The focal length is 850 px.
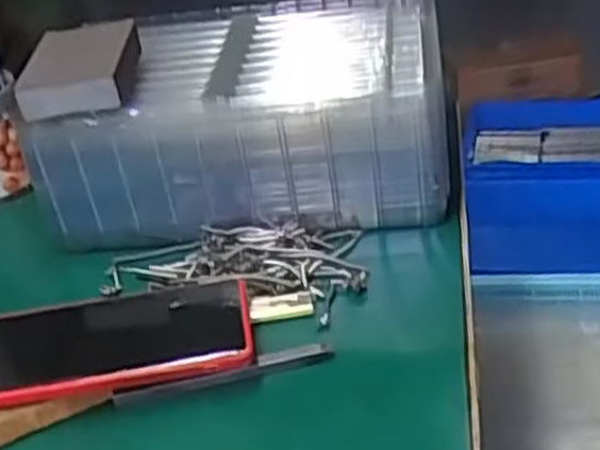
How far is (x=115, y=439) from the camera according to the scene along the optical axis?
42.8 centimetres

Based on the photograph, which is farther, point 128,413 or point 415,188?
point 415,188

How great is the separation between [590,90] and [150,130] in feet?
5.87

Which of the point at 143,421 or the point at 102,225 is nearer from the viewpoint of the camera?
the point at 143,421

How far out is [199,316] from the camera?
24.56 inches

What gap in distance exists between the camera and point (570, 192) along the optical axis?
5.261 ft

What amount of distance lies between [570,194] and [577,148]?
0.869 feet

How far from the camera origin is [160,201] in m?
0.56

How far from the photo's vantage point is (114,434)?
431mm

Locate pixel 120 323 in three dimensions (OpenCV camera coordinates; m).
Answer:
(-0.134, 0.074, 0.624)

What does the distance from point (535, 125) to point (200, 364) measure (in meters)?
1.54

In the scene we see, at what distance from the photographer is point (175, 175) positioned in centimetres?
55.3

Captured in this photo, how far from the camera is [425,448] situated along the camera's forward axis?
0.42 metres

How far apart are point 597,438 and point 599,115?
45.85 inches

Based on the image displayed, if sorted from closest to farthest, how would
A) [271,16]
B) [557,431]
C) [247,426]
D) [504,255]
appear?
[247,426], [271,16], [557,431], [504,255]

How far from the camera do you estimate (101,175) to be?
555 millimetres

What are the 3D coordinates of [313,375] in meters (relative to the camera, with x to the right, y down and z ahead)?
(0.007, 0.083, 0.468)

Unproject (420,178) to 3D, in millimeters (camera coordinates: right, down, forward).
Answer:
(77, -30, 553)

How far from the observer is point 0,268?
0.70 metres

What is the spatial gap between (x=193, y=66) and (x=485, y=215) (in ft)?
3.42

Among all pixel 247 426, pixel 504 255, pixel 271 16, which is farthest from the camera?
pixel 504 255

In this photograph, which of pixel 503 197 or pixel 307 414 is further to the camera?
pixel 503 197

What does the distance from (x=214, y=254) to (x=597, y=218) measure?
1.17m
